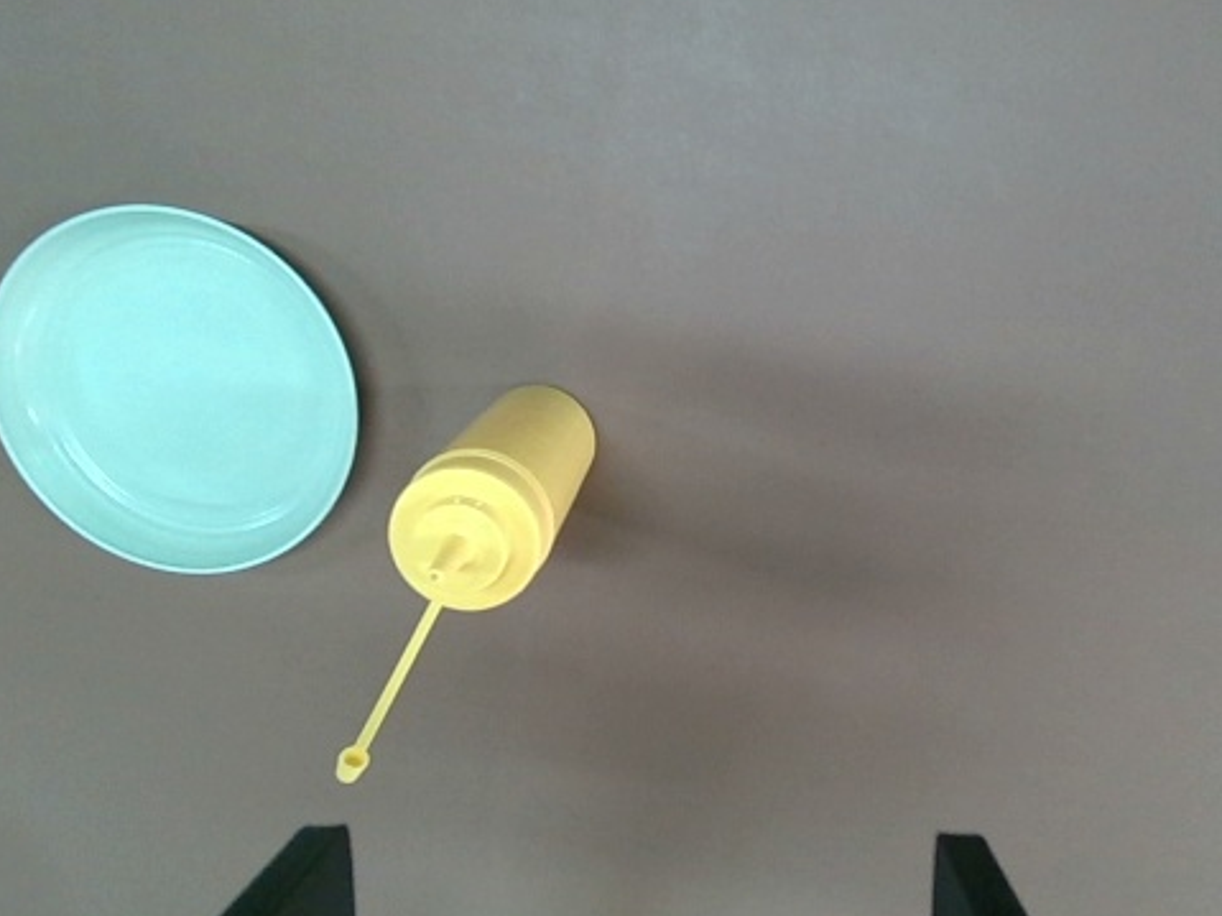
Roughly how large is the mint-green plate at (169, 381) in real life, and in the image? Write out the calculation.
Real size: about 20.1 cm
Edges: (29, 246), (312, 529)
Size in pixels = sqrt((312 - 29)^2 + (529 - 246)^2) = 400 px
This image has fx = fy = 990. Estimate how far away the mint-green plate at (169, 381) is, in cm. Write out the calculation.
Depth = focal length * real size / size in pixels = 990 * 20.1 / 400 = 49.7 cm
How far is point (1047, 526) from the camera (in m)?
0.562
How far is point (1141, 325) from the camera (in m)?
0.528
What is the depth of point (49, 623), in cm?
59.2
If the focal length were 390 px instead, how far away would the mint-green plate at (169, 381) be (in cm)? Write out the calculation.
Depth = focal length * real size / size in pixels = 390 * 20.1 / 400 = 19.6 cm
